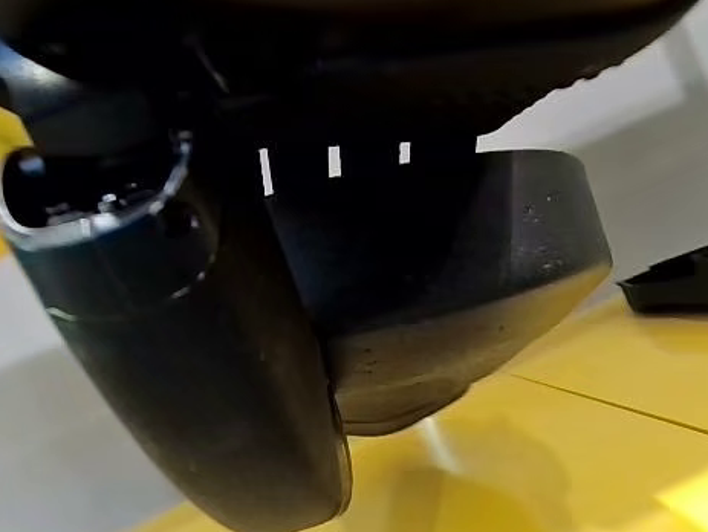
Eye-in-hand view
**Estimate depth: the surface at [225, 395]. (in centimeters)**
Depth: 6.2 cm.

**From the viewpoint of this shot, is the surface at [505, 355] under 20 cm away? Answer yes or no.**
Yes

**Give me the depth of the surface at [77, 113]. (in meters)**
Looks like 0.049 m.

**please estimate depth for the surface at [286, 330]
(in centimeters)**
About 7.0 cm.

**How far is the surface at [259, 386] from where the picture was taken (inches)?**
It's 2.6 in away.

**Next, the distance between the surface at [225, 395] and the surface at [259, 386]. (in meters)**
I'd say 0.005 m.

